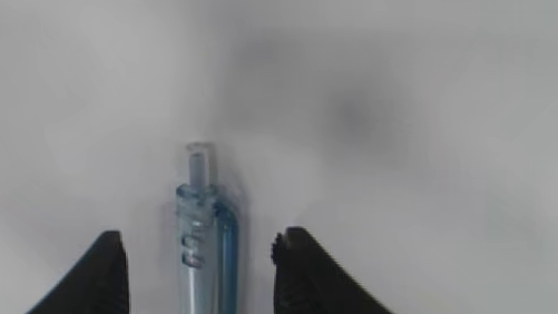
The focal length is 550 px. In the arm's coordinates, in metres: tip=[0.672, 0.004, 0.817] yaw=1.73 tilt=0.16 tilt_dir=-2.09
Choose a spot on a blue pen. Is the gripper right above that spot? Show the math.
Blue pen: pixel (207, 226)
Spot straight below the gripper: (204, 216)
Error right in the picture ≈ 0.001 m
Error up in the picture ≈ -0.003 m
Picture right, in the arm's axes = (cos(yaw), sin(yaw)) = (cos(1.73), sin(1.73)) = (-0.159, 0.987)
Picture up, in the arm's axes = (-sin(yaw), cos(yaw)) = (-0.987, -0.159)
Move = error right × picture right + error up × picture up = 0.001 × (-0.159, 0.987) + (-0.003) × (-0.987, -0.159) = (0.003, 0.001) m
New position = tip + move = (0.672, 0.004) + (0.003, 0.001) = (0.675, 0.005) m
Distance to move = √(0.003² + 0.001²) = 0.003 m
Lined up (within 0.02 m)? 0.003 < 0.02, so yes
